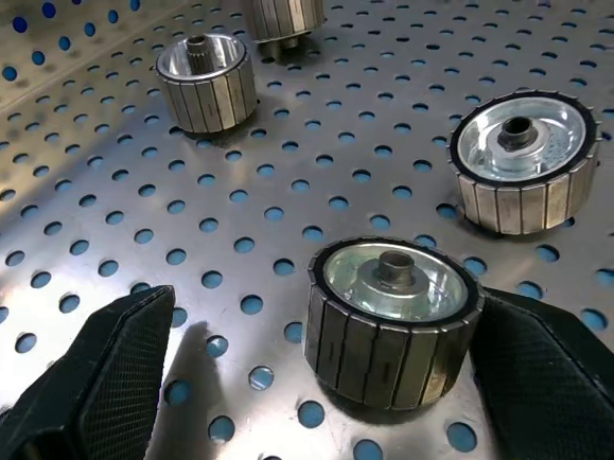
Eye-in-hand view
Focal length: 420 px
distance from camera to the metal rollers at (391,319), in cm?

7.8 cm

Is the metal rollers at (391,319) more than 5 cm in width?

no

